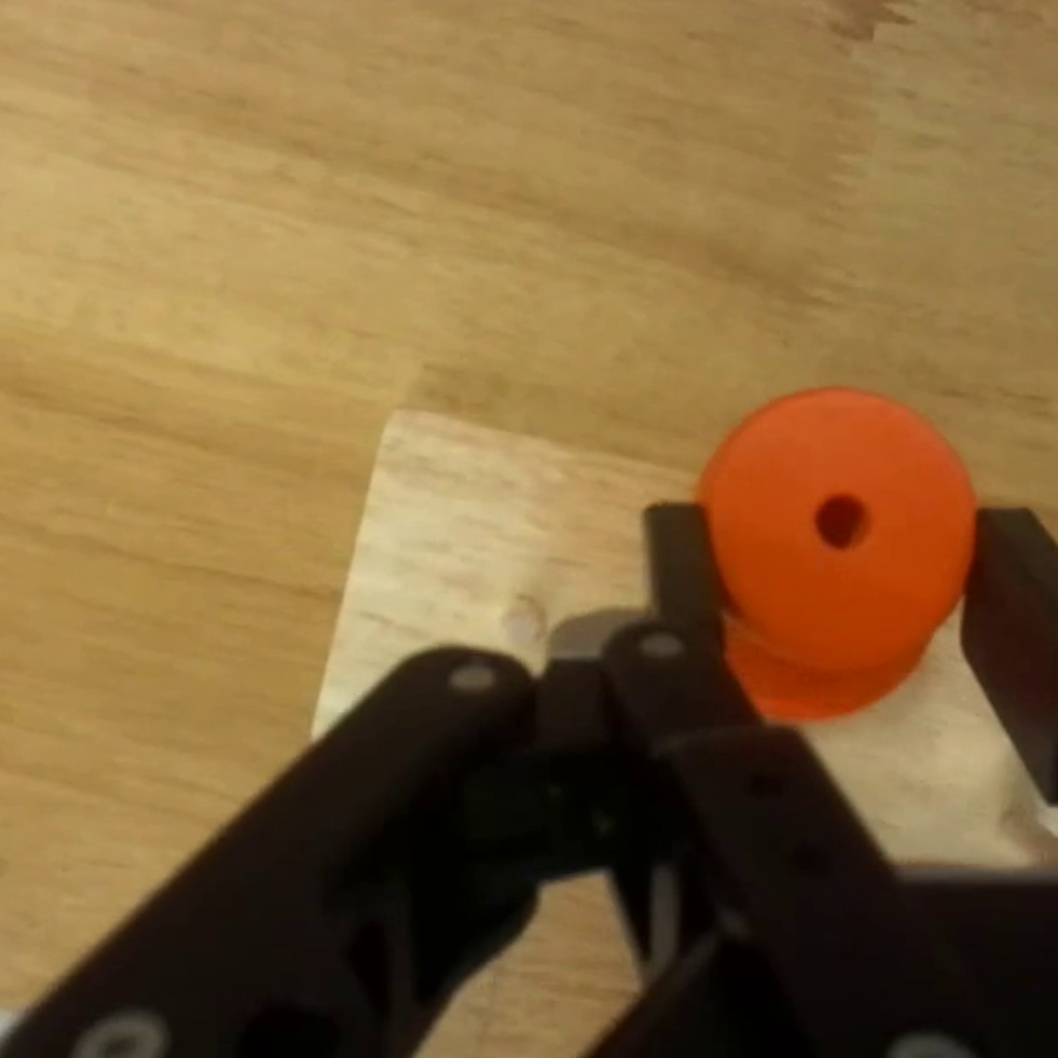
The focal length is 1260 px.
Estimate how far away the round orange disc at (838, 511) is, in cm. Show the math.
Physical span ≈ 4.4 cm
Opposite edges: (816, 392), (874, 699)
Span in the image = √((874 − 816)² + (699 − 392)²) = 312 px
Distance = focal length × physical span ÷ span in the image = 1260 × 4.4 ÷ 312 = 17.8 cm
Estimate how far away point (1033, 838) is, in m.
0.20
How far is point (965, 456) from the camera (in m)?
0.21
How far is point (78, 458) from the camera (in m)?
0.20
